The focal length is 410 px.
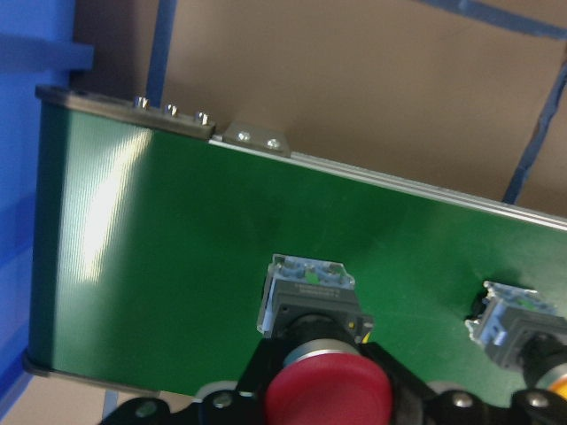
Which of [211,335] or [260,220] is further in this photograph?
[211,335]

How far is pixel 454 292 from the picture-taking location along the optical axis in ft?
0.73

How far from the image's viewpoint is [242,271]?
214 millimetres

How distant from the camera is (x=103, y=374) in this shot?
0.23 meters

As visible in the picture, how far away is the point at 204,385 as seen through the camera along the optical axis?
0.12 m

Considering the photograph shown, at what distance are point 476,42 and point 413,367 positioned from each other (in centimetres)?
19.9

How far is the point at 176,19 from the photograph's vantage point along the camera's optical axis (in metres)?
0.24

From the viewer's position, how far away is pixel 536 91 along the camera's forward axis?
261mm

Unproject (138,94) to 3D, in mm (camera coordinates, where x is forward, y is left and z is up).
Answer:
(253, 91, 74)

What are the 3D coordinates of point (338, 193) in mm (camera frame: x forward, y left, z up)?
(202, -26, 10)

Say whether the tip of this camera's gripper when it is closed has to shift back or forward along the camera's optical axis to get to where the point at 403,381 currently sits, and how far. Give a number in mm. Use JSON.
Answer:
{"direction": "back", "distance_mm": 38}

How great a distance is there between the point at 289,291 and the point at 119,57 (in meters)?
0.18

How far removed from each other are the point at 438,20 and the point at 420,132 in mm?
66

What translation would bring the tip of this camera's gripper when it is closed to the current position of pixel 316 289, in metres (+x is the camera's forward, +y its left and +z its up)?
(0.001, 0.000, 0.028)

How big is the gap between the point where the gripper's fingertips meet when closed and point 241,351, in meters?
0.08

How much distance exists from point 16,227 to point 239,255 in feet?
0.37

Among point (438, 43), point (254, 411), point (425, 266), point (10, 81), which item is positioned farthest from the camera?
point (438, 43)

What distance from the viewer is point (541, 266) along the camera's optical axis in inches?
8.63

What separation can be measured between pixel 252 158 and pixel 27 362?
0.558 feet

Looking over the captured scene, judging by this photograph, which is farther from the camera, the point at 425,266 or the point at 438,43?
the point at 438,43

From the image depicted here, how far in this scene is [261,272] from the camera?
0.703 ft

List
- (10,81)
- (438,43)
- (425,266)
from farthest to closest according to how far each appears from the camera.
(438,43)
(425,266)
(10,81)

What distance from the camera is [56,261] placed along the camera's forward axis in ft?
0.68

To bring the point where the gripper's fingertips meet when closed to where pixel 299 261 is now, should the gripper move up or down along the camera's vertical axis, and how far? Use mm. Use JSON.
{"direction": "up", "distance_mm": 36}

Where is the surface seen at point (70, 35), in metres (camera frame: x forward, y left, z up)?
(0.235, 0.124, 0.102)

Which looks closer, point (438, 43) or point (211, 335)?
point (211, 335)
